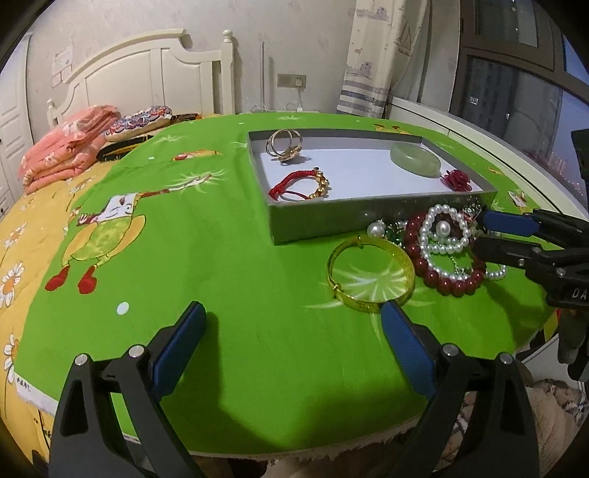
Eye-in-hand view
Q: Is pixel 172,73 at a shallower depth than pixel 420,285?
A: No
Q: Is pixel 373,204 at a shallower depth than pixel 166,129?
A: Yes
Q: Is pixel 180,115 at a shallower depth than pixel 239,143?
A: No
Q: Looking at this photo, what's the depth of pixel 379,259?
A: Roughly 15.1 centimetres
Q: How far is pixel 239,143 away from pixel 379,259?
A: Roughly 26.3 centimetres
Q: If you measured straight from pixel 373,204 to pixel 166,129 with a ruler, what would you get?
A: Roughly 49.8 centimetres
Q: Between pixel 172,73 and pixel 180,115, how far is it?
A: Roughly 31.5 centimetres
